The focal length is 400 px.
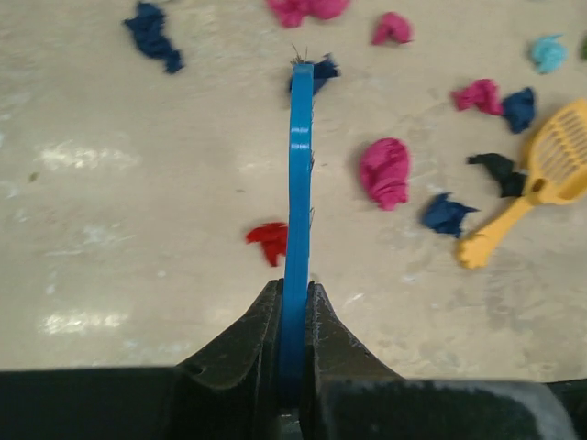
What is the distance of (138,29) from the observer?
0.334 meters

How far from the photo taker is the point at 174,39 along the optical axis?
355 millimetres

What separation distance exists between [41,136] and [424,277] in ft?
1.289

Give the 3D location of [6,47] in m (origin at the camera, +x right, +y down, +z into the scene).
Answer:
(-0.226, -0.137, 0.325)

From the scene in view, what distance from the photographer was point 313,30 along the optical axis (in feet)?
1.261

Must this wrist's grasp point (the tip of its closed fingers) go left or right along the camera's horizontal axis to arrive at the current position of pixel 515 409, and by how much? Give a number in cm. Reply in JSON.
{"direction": "right", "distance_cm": 1.7}

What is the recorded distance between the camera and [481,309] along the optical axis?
46.1 centimetres

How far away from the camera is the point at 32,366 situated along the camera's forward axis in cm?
34.7

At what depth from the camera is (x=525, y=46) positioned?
1.468 ft

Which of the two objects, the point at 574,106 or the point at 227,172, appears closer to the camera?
the point at 227,172

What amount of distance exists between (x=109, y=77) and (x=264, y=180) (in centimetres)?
15.8

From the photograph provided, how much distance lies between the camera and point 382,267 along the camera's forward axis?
0.423 m

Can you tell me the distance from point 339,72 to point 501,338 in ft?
1.223

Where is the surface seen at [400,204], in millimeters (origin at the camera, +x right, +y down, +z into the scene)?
(117, -16, 423)

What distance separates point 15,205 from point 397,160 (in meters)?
0.339

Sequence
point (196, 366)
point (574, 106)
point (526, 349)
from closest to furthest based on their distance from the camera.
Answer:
point (196, 366)
point (574, 106)
point (526, 349)

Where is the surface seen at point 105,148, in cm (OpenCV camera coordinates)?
(-16.1, -6.2, 34.8)

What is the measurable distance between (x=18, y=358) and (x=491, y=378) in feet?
1.642

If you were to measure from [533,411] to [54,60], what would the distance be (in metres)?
0.399

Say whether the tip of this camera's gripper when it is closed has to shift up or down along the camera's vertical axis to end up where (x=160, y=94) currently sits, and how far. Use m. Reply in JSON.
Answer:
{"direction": "up", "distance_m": 0.136}

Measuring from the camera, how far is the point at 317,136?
0.394 m

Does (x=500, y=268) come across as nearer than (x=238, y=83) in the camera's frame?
No

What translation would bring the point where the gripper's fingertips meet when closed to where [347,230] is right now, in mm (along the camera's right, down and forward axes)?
(55, -15, 261)

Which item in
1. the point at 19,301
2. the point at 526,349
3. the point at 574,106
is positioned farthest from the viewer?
the point at 526,349

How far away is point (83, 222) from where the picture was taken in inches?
13.72

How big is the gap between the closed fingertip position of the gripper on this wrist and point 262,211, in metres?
0.242
